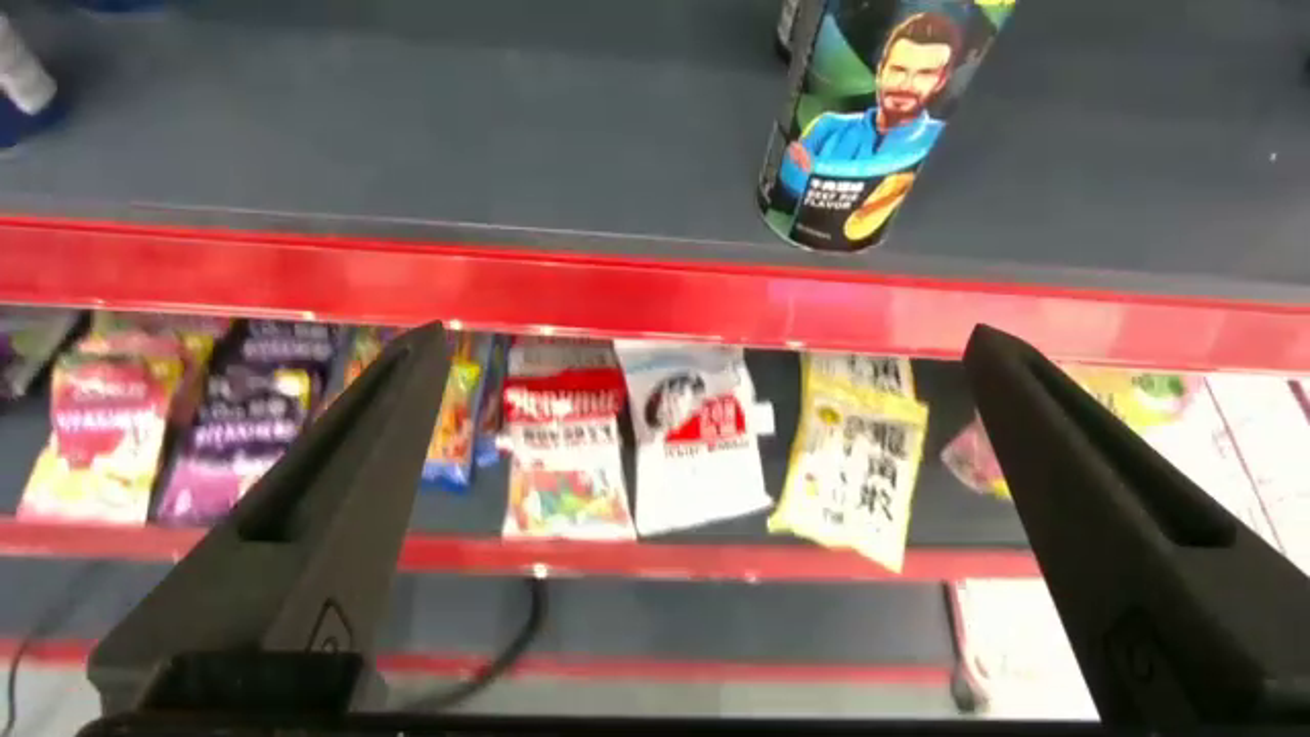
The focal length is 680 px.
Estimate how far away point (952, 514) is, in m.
0.720
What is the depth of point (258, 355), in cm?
72.4
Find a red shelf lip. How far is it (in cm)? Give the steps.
Position in the image: (615, 277)
Opposite edges: (652, 337), (656, 263)
Apparent size = √((656 - 652)² + (337 - 263)²) = 74 px
Actual size ≈ 3.6 cm
Distance = focal length × actual size / apparent size = 680 × 3.6 / 74 = 33.1 cm
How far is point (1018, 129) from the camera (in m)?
0.384
